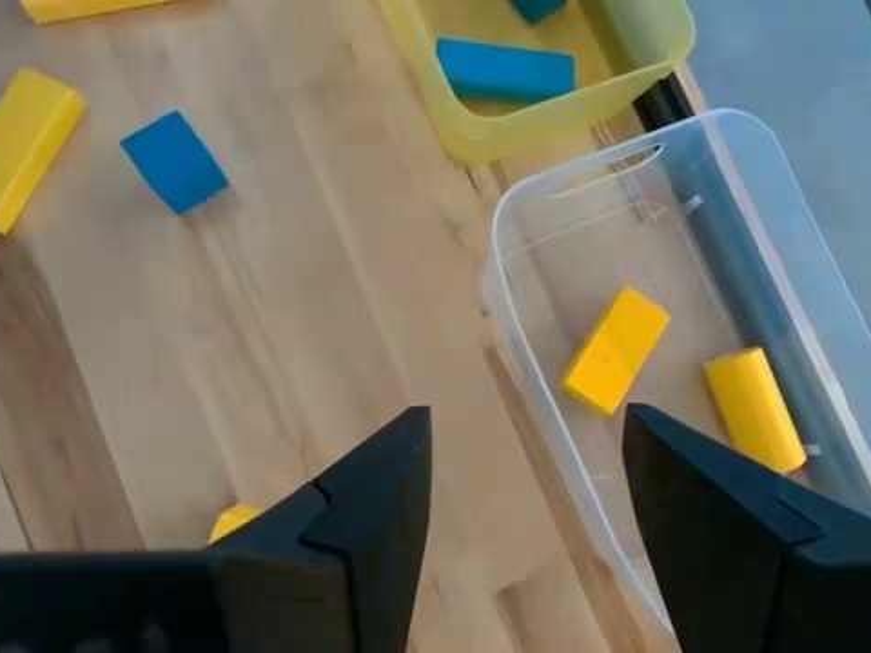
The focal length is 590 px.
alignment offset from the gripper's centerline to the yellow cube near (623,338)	right: 6.2 centimeters / down: 5.5 centimeters
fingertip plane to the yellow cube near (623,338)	18.4 centimeters
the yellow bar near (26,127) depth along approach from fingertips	19.1 centimeters
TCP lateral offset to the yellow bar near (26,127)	left: 22.3 centimeters
